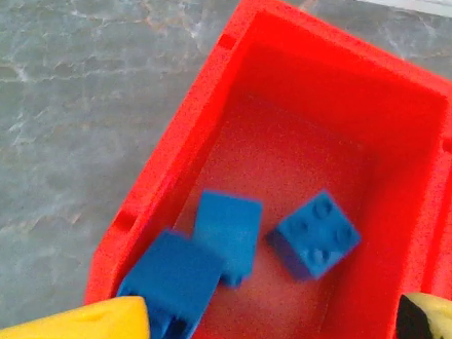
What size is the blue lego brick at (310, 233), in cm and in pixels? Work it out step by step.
Real size ≈ 3.1 cm
Endpoints: (294, 212), (333, 264)
Apparent size = √((333 − 294)² + (264 − 212)²) = 65 px
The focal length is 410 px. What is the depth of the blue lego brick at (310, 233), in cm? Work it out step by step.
Distance = focal length × real size ÷ apparent size = 410 × 3.1 ÷ 65 = 19.6 cm
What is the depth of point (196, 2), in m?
0.280
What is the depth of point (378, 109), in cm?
22.0
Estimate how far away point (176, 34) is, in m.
0.269
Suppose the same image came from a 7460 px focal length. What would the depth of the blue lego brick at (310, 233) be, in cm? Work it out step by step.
Distance = focal length × real size ÷ apparent size = 7460 × 3.1 ÷ 65 = 355.8 cm
